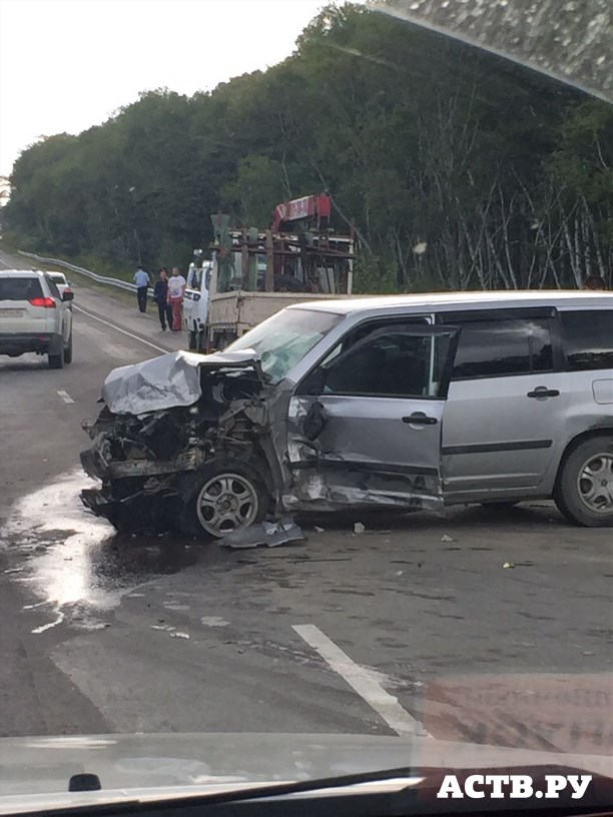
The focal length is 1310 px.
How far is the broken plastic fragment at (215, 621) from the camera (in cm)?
698.4
